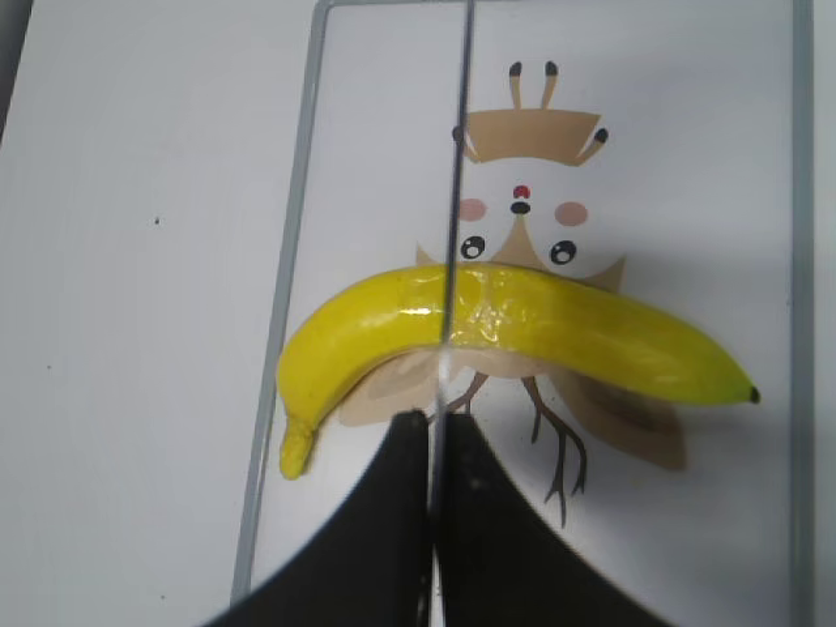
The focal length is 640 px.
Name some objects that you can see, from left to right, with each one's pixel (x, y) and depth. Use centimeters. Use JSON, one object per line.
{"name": "yellow banana", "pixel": [635, 346], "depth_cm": 23.3}
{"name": "white tray", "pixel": [699, 183], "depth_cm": 25.2}

